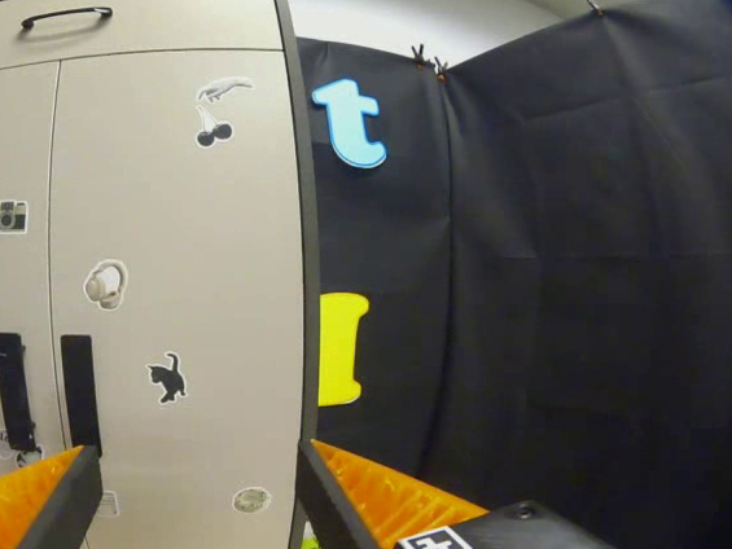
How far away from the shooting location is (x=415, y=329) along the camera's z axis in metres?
1.130

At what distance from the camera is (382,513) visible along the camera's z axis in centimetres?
10.0

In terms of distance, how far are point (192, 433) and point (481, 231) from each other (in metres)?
0.834

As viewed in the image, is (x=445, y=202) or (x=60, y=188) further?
(x=445, y=202)

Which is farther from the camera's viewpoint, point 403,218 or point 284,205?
point 403,218

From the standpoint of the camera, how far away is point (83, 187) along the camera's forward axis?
371 mm

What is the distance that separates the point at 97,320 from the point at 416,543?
42.4 centimetres

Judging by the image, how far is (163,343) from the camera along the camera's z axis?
0.404 meters

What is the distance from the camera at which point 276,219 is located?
1.475 feet

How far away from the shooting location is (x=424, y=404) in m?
1.075

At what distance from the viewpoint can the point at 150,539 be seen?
397 millimetres

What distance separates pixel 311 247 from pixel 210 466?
31.8 centimetres

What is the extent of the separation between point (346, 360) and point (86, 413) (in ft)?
2.451

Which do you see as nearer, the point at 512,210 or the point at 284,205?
the point at 284,205

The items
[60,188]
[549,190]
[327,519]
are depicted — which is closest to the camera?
[327,519]

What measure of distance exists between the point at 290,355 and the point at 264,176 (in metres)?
0.229

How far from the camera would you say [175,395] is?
41.0cm

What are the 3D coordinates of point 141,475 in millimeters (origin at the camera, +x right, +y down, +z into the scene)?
(-240, 283, 394)

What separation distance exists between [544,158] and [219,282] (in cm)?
78.9

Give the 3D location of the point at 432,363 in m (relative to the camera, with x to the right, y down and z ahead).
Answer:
(0.188, 0.258, 1.086)

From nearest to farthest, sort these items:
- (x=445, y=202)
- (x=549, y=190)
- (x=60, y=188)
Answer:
(x=60, y=188) < (x=549, y=190) < (x=445, y=202)

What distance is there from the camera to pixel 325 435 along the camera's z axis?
1044 millimetres

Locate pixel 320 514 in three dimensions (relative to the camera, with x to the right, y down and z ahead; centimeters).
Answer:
(-0.6, 8.5, 11.3)
